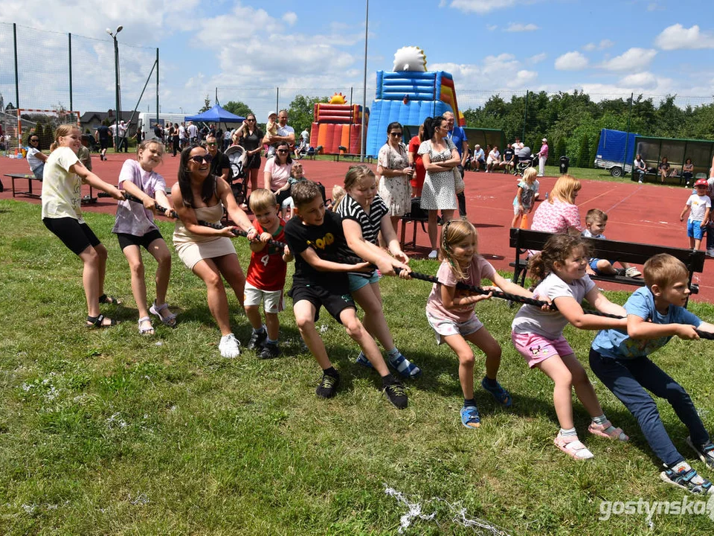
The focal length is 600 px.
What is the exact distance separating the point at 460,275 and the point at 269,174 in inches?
253

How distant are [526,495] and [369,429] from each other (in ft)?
3.46

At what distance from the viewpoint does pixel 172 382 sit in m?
4.51

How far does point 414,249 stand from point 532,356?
18.6ft

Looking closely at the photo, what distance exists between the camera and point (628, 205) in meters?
16.9

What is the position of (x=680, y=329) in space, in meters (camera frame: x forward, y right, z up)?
(3.13, 1.66, -0.31)

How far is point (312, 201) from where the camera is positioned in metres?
4.14

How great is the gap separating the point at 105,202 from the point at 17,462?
36.9 ft

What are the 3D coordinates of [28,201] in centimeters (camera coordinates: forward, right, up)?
(1362, -746, 151)

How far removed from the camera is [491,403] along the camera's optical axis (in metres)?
4.26

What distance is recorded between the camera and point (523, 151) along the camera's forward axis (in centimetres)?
2756

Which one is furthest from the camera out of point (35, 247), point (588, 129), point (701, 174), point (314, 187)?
point (588, 129)

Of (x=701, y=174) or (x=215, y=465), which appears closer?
(x=215, y=465)

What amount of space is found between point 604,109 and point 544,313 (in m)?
76.1

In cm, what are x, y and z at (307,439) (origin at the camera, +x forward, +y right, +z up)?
(373, -31, -106)

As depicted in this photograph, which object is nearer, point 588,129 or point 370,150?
point 370,150

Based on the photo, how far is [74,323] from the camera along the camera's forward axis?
5635 millimetres

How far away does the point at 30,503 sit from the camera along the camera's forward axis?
10.0 feet

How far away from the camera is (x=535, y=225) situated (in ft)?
21.6

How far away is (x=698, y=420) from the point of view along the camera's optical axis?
3.57 m

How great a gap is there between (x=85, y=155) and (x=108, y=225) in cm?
207

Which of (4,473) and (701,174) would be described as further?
(701,174)

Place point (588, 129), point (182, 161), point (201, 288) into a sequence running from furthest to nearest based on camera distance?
point (588, 129), point (201, 288), point (182, 161)
